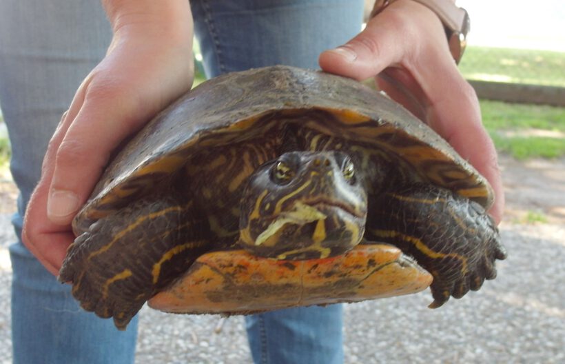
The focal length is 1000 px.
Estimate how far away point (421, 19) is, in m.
0.63
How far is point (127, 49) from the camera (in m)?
0.54
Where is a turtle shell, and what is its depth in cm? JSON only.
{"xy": [255, 110], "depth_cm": 48.4}
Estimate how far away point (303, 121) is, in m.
0.51
